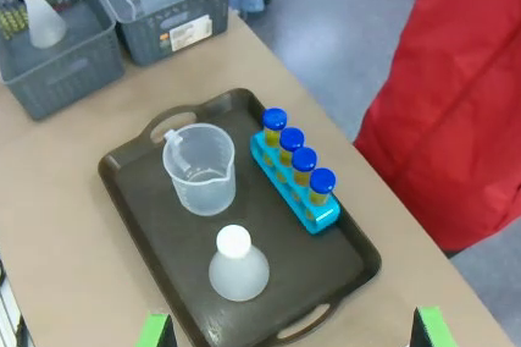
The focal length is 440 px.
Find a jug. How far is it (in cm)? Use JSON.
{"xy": [199, 169], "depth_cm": 67.5}
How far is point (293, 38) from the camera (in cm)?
208.7
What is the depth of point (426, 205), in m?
0.72
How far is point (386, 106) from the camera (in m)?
0.72
